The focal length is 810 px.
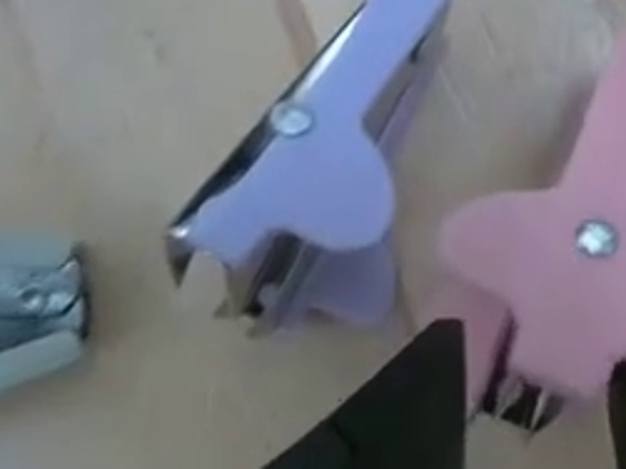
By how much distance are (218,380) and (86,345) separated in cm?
2.2

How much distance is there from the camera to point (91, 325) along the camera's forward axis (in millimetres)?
135

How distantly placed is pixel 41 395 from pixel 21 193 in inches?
1.25

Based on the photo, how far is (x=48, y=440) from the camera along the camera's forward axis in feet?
0.446

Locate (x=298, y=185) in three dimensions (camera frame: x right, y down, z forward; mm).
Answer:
(-1, -5, 89)

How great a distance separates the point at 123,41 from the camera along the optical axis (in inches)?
5.32

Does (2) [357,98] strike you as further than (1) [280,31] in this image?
No

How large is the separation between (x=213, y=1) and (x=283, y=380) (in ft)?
0.198

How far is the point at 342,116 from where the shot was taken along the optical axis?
0.309ft

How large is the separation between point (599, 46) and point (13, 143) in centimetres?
9.3

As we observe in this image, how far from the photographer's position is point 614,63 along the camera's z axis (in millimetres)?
99

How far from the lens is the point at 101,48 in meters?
0.136

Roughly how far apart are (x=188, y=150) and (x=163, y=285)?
0.021 metres

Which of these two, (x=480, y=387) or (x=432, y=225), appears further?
(x=432, y=225)

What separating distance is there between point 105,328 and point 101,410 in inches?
0.50

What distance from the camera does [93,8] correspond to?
0.447ft

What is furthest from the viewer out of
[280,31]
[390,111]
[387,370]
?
[280,31]

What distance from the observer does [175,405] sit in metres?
0.132

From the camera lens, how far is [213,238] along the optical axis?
0.287ft

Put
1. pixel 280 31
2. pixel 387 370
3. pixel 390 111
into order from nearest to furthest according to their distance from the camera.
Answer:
pixel 387 370, pixel 390 111, pixel 280 31

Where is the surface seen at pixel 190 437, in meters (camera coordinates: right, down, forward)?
(-0.018, 0.031, 0.131)

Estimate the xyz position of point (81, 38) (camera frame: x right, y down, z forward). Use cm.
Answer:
(-3.6, -3.1, 13.7)

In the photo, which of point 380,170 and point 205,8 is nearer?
point 380,170
